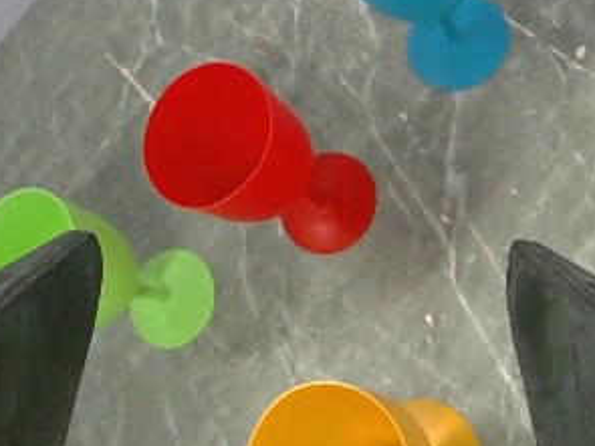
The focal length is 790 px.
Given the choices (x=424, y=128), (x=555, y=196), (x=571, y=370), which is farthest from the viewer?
(x=424, y=128)

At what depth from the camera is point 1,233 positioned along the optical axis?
1.608 feet

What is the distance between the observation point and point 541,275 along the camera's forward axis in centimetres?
12.9

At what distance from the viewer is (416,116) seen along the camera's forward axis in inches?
22.01

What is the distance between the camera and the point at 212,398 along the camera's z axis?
0.577 meters

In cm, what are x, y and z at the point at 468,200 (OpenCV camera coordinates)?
(11.5, -1.6, 53.1)

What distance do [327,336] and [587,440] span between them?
444 millimetres

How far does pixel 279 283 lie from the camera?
576 millimetres

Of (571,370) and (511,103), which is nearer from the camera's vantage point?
(571,370)

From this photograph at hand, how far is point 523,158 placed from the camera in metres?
0.521

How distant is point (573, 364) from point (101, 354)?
1.804 feet

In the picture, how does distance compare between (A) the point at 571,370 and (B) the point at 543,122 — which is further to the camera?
(B) the point at 543,122

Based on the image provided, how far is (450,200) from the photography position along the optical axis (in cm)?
53.6

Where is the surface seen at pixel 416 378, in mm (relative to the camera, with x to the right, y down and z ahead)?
(77, 99, 520)

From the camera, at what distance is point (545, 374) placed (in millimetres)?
128

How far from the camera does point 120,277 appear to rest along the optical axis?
1.625ft

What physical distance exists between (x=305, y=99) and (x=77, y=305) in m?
0.469

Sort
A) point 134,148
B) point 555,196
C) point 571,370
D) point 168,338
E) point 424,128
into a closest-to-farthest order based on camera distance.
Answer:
1. point 571,370
2. point 555,196
3. point 424,128
4. point 168,338
5. point 134,148

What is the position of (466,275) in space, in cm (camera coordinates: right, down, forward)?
(11.1, 3.3, 52.1)

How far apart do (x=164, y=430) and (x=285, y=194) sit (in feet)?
0.768

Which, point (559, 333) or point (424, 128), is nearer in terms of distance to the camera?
point (559, 333)

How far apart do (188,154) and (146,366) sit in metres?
0.208

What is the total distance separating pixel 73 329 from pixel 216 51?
1.727ft
